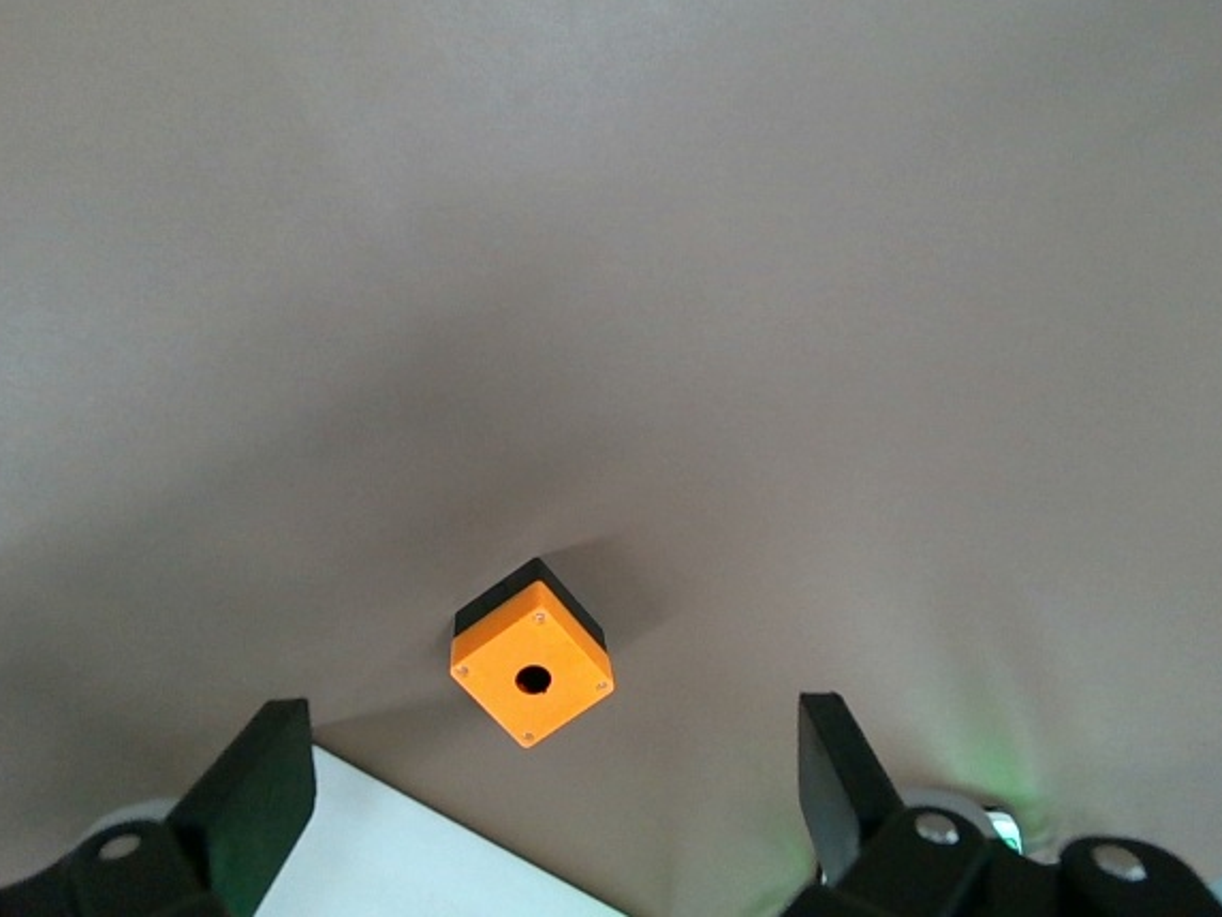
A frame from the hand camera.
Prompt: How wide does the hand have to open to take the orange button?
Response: 0.079m

